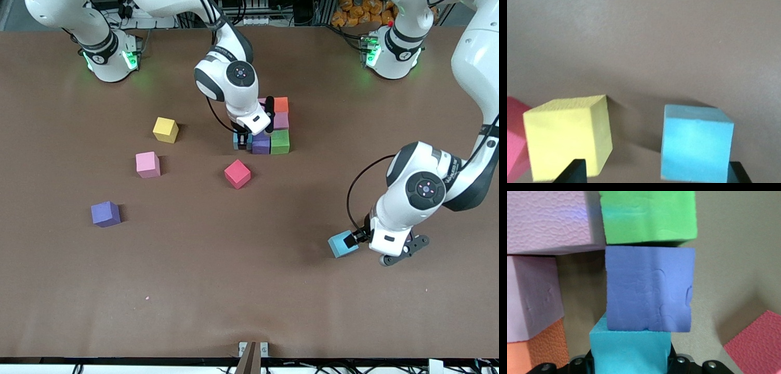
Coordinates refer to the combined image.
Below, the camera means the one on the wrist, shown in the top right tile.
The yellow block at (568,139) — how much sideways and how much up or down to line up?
0.08 metres to the left and 0.01 metres up to line up with the yellow block at (568,139).
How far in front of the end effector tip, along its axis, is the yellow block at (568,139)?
Still 0.05 metres.
